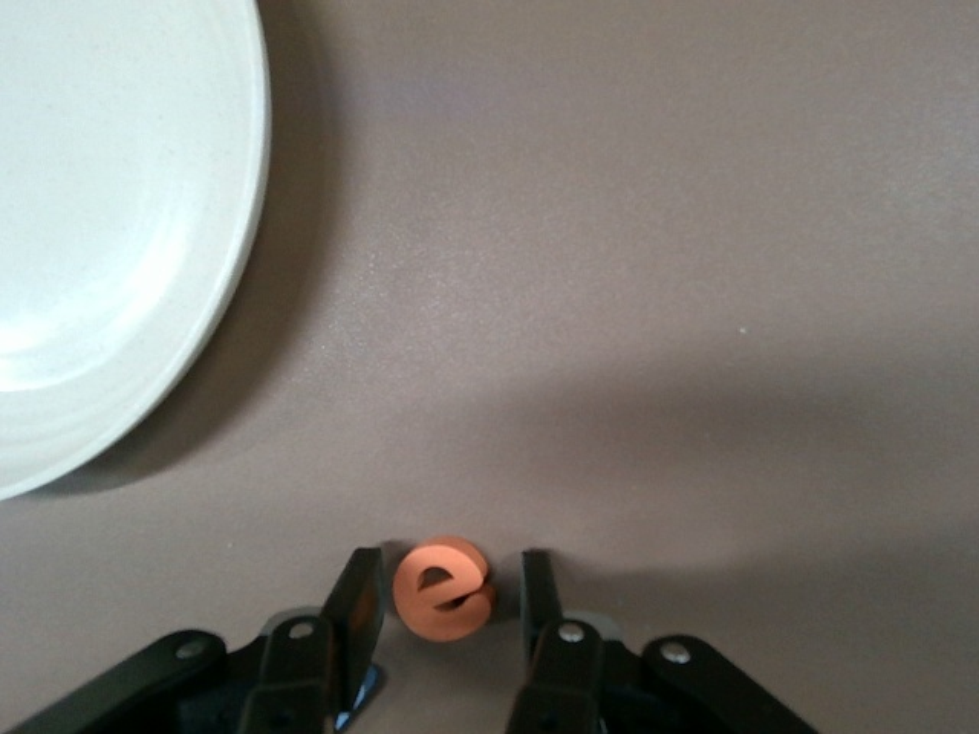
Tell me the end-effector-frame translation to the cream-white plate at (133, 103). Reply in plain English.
The gripper should go 3.6 inches to the left, 5.3 inches up and 0.8 inches forward.
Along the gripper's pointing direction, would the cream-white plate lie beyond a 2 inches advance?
Nope.
